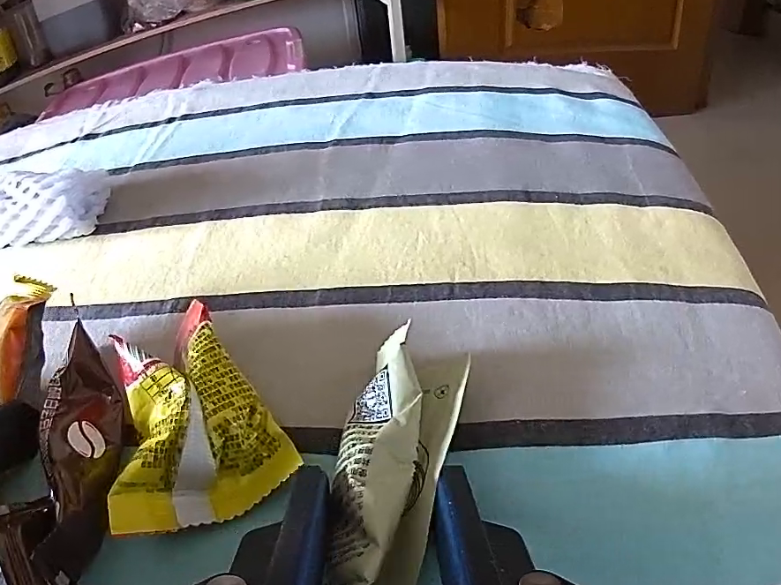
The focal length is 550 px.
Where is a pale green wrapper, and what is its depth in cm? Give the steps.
Position in the image: (388, 446)
Edge pixels: (334, 463), (415, 479)
Span in pixels = √((415 - 334)² + (479 - 463)²) = 83 px
Real span ≈ 1.8 cm
Depth = focal length × real span / span in pixels = 550 × 1.8 / 83 = 11.9 cm
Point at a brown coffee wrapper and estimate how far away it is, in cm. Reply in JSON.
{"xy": [80, 446], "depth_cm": 12.8}
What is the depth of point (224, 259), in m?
0.193
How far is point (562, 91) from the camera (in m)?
0.259
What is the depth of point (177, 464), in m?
0.122
